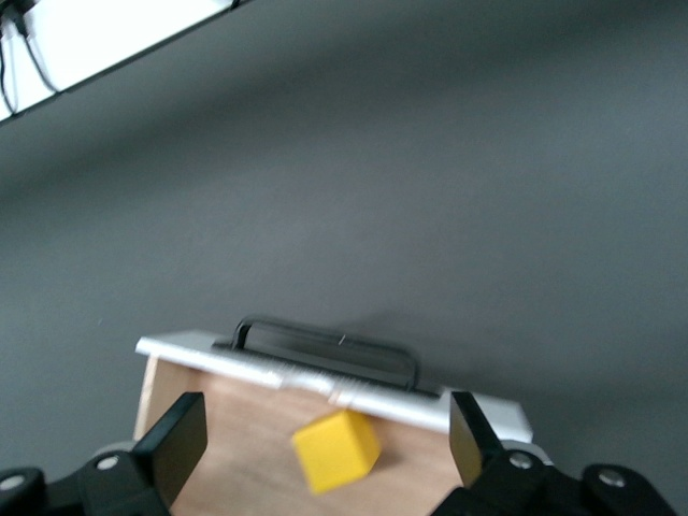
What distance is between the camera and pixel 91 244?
58.4cm

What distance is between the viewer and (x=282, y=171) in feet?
1.657

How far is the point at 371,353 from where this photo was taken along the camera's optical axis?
0.476 m

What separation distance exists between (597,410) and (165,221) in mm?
551

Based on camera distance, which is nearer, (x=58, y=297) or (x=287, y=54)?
(x=287, y=54)

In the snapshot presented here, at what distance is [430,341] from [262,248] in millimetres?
228

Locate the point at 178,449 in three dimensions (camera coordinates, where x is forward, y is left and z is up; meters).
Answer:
(0.129, 0.052, -0.059)

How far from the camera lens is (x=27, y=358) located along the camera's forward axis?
24.19 inches

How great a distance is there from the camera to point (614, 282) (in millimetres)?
411

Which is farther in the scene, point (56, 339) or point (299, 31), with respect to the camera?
point (56, 339)

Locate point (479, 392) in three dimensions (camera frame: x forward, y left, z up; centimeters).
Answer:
(44.5, -14.3, -14.3)

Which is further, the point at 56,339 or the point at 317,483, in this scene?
the point at 56,339

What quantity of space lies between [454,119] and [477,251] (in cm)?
14.5

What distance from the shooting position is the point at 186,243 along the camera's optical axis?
54.2cm

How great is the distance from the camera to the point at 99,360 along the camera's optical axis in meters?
0.580

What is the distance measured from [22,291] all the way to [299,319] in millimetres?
447

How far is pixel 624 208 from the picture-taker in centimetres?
40.9

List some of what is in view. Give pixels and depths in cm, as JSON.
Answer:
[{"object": "block", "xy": [338, 452], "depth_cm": 33.4}]
